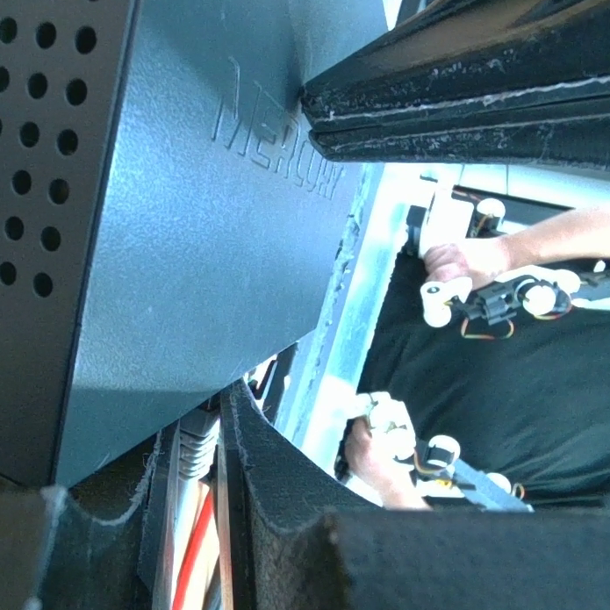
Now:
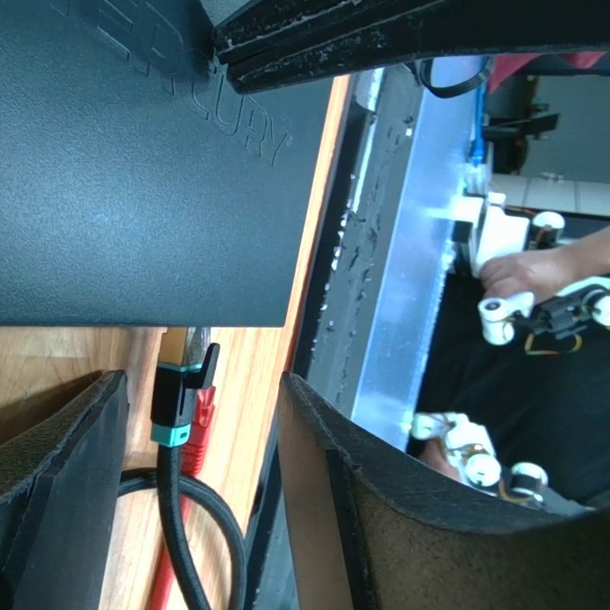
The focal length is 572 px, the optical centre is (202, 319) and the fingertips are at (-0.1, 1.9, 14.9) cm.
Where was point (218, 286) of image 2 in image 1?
[289, 311]
